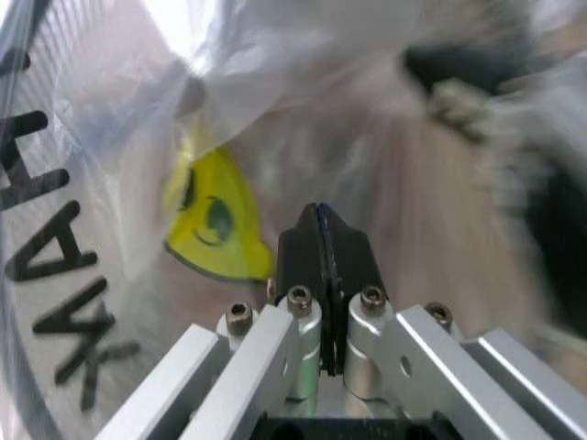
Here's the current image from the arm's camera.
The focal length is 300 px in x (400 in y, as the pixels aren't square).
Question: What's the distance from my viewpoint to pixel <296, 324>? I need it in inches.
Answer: 3.2 inches.

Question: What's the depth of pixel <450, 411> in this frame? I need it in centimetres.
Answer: 6.2 centimetres.

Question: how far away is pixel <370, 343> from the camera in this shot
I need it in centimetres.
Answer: 8.7 centimetres.

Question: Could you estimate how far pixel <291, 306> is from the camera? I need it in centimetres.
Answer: 8.7 centimetres.

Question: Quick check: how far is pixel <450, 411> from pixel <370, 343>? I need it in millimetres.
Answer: 27 millimetres.

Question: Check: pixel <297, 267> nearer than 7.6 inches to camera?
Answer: Yep.

